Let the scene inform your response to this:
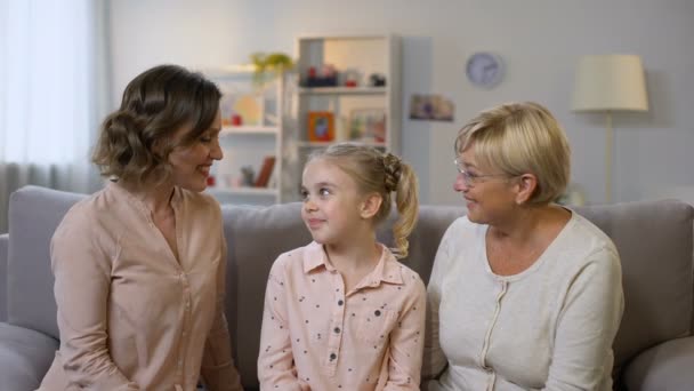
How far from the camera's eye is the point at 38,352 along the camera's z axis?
1874mm

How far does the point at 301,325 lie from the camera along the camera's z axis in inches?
66.6

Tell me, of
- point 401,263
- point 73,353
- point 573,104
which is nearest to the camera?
point 73,353

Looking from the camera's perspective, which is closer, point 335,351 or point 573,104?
point 335,351

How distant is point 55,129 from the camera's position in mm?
5004

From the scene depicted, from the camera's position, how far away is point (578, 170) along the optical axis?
16.9 ft

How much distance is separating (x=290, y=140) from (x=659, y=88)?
2.58 meters

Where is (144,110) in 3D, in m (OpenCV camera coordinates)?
(-0.44, -0.18, 1.62)

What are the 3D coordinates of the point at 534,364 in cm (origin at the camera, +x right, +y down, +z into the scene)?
(40, 36, 160)

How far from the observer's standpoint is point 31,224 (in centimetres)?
200

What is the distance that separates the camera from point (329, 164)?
1694 millimetres

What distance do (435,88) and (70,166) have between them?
8.45 ft

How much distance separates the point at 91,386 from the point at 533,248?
990 millimetres

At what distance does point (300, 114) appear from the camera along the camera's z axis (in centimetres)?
536

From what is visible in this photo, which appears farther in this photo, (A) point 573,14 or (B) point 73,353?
(A) point 573,14

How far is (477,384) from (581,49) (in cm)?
394

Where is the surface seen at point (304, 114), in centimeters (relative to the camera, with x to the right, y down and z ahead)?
(-31, -58, 542)

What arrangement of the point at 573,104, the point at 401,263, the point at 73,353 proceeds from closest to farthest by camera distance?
the point at 73,353, the point at 401,263, the point at 573,104

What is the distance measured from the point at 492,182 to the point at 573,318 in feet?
1.08

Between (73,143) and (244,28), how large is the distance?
151 cm

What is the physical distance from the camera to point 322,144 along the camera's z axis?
533cm

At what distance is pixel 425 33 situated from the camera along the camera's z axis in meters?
5.35
